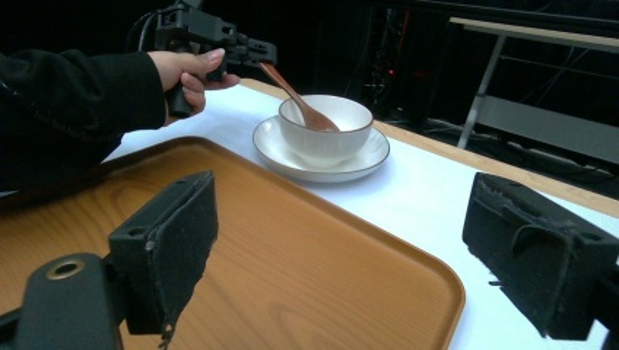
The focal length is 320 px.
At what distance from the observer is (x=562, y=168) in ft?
5.788

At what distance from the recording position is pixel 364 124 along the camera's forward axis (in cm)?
39.3

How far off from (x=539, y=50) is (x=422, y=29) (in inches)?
24.75

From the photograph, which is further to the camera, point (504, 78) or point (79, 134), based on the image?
point (504, 78)

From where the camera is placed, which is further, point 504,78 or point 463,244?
point 504,78

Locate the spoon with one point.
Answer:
(295, 95)

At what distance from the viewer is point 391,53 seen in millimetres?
1963

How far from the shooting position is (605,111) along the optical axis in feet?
5.025

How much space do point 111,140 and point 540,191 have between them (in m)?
0.534

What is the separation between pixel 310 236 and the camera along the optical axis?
0.301 m

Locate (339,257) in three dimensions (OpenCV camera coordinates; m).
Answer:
(0.027, 0.074, 0.282)

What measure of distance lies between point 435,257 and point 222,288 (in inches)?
7.11

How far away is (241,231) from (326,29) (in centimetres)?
184.3

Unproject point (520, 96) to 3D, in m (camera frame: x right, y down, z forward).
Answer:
(1.111, -0.409, 1.655)

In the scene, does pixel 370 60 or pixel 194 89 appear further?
pixel 370 60

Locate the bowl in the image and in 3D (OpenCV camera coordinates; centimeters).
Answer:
[329,134], at (2.2, -4.3, 34.3)

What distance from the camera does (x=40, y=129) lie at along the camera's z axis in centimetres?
26.3

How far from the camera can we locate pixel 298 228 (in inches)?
12.19

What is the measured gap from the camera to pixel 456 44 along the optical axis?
1.717 meters
